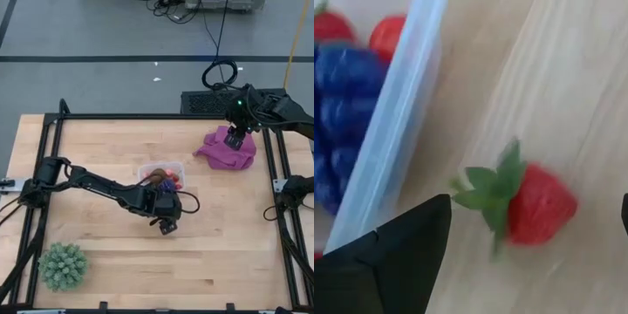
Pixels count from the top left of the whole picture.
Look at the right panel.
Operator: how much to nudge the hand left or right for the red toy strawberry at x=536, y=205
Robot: left 2 millimetres
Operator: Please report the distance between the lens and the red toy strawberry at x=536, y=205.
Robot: 96 millimetres
